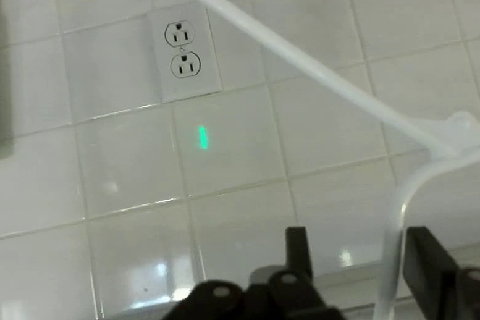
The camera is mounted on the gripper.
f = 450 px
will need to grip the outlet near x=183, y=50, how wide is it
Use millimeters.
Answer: 71 mm.
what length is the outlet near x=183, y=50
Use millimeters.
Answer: 119 mm.
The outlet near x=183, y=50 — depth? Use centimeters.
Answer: 55.3 cm.
